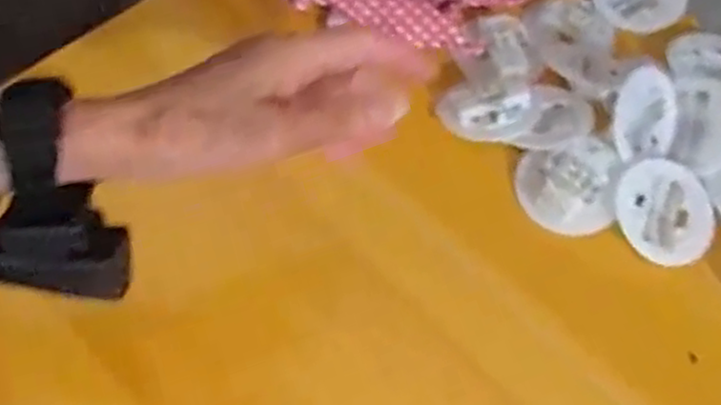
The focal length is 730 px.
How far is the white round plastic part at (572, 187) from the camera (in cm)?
46.4
